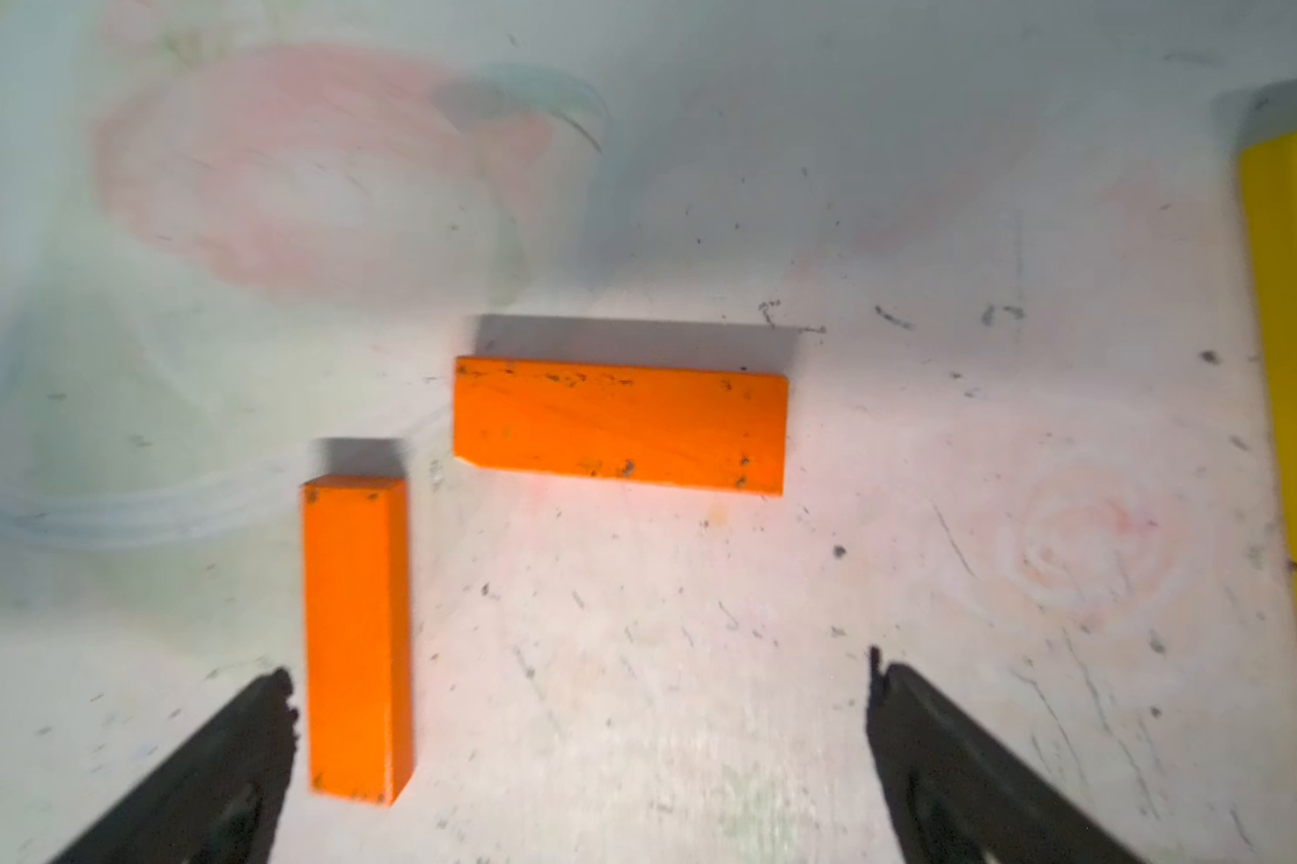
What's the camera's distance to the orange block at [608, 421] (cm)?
15.7 cm
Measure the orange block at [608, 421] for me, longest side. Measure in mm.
87 mm
